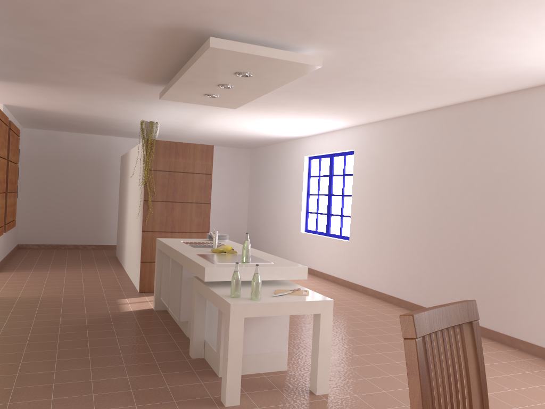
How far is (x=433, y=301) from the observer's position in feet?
18.4

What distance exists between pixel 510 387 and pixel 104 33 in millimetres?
4049

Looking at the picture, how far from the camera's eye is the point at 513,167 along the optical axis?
15.3 feet

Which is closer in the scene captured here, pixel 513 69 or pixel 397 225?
pixel 513 69

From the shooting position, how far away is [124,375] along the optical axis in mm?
3360

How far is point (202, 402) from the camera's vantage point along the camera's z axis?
2988 millimetres

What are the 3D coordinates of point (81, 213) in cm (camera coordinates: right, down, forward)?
(-414, 19, 1021)

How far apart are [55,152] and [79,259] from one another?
8.74 ft

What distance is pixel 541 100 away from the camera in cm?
440

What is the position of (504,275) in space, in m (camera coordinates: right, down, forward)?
(2.31, 0.70, 4.70)

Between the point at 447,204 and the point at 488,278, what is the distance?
38.3 inches

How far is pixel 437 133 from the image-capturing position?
5660 millimetres

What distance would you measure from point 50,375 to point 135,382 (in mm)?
613

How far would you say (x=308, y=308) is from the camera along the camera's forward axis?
315 centimetres

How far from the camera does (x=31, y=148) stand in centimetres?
980

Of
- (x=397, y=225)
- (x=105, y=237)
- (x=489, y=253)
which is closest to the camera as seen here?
(x=489, y=253)

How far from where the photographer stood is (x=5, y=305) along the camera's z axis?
5120 mm

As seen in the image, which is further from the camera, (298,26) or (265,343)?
(265,343)

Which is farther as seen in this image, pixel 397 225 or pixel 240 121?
pixel 240 121

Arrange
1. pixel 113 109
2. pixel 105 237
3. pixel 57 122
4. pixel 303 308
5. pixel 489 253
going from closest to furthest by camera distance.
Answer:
pixel 303 308
pixel 489 253
pixel 113 109
pixel 57 122
pixel 105 237

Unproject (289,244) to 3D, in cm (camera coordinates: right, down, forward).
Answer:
(34, 79, 935)

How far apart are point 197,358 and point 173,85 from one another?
8.34 ft

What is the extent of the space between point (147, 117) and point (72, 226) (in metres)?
3.98
